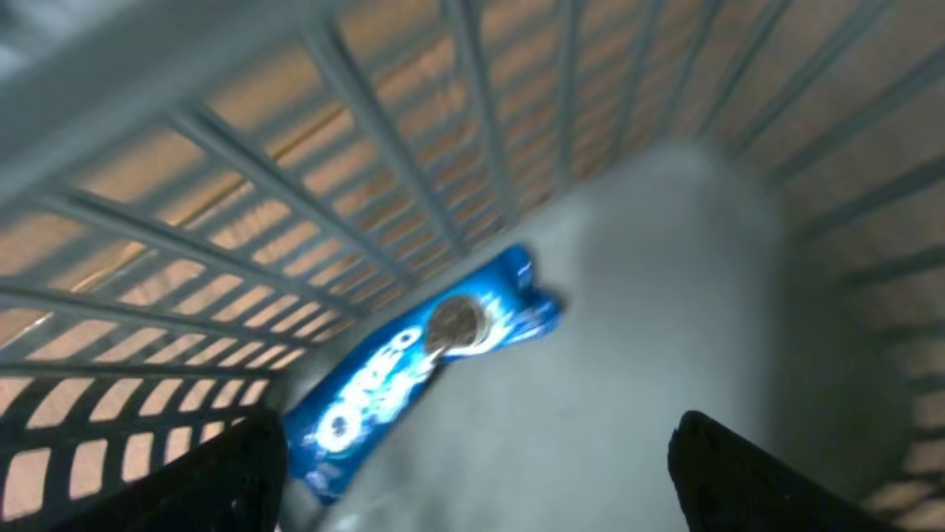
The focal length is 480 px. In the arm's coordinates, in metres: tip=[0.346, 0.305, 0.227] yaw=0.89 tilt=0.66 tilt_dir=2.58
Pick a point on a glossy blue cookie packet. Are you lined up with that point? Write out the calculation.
Glossy blue cookie packet: pixel (343, 418)
Spot straight below the gripper: (506, 389)
Error right in the picture ≈ -0.096 m
Error up in the picture ≈ -0.017 m
Picture right, in the arm's axes = (cos(yaw), sin(yaw)) = (cos(0.89), sin(0.89)) = (0.629, 0.777)
Picture up, in the arm's axes = (-sin(yaw), cos(yaw)) = (-0.777, 0.629)
Move = error right * picture right + error up * picture up = -0.096 * (0.629, 0.777) + (-0.017) * (-0.777, 0.629) = (-0.047, -0.085) m
Goal = tip + move = (0.346, 0.305) + (-0.047, -0.085) = (0.299, 0.220) m
Distance to move = sqrt((-0.047)^2 + (-0.085)^2) = 0.097 m
Lined up (within 0.02 m)? 0.097 >= 0.02, so no
